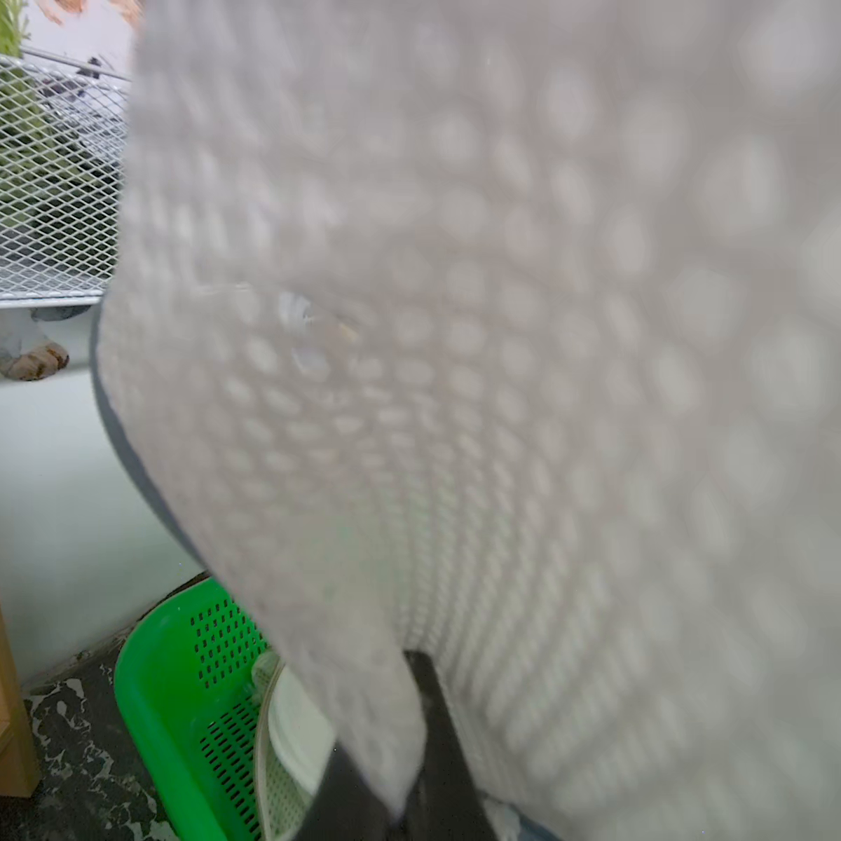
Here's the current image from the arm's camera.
How far is the fingertip position from the green perforated plastic basket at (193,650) in m?
0.362 m.
